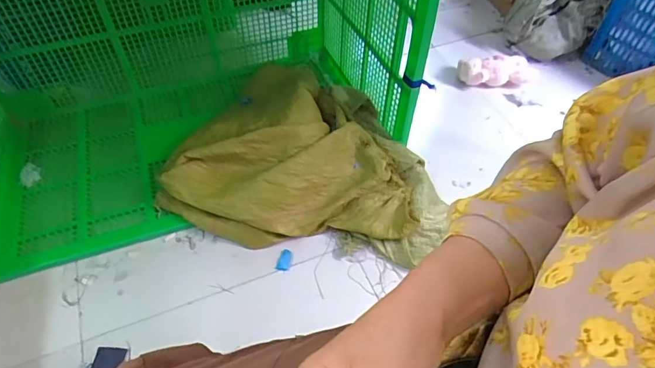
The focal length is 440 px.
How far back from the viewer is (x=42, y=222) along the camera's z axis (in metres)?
1.05

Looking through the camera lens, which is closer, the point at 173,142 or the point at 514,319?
the point at 514,319

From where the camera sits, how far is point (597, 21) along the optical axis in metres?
1.39

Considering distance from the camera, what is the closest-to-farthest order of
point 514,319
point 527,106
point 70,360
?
point 514,319, point 70,360, point 527,106

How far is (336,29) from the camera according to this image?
1313 mm

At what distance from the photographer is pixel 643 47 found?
4.323 ft

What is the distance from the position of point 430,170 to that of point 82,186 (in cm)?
93.1

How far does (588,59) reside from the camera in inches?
57.72

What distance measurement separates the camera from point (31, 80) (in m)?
1.20

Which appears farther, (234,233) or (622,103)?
(234,233)

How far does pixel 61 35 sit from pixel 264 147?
0.65m

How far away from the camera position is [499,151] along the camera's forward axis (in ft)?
4.13

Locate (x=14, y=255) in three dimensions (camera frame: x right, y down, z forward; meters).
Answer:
(-0.734, 0.167, 0.993)

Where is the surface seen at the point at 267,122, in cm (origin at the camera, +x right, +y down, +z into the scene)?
(-14.5, -15.0, 104.7)

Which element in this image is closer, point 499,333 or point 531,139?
point 499,333

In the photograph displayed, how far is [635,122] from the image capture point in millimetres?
253

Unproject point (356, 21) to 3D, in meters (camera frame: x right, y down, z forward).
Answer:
(0.078, -0.442, 1.179)

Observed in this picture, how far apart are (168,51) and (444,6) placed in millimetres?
1098

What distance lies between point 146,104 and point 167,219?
1.488 ft

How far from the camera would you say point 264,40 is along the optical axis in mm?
1390

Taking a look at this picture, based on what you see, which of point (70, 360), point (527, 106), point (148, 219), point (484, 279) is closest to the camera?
point (484, 279)

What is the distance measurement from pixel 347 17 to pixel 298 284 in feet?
2.43

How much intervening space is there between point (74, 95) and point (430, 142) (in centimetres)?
105.9
